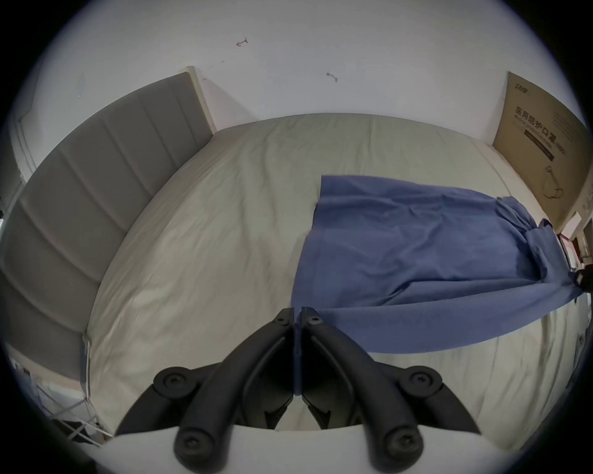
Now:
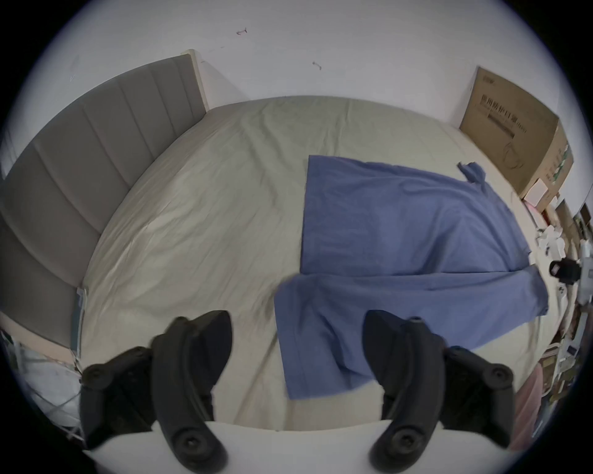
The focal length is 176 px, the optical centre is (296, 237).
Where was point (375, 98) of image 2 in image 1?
[401, 114]
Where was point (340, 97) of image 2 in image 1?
[361, 113]
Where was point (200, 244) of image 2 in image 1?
[176, 348]
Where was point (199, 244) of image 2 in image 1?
[176, 348]
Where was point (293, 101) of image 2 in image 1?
[306, 122]
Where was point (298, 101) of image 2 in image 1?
[311, 122]
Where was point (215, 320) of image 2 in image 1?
on the gripper
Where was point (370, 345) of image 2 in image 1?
on the gripper
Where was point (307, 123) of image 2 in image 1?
[319, 157]
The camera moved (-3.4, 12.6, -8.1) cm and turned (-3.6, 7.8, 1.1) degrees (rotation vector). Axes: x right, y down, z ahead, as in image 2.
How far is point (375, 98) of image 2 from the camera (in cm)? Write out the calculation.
Same point in image 1: (401, 114)
Lens distortion: too large to triangulate
Depth ≈ 63.9 cm
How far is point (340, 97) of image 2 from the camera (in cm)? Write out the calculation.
Same point in image 1: (361, 113)
Lens distortion: too large to triangulate
Depth ≈ 65.7 cm
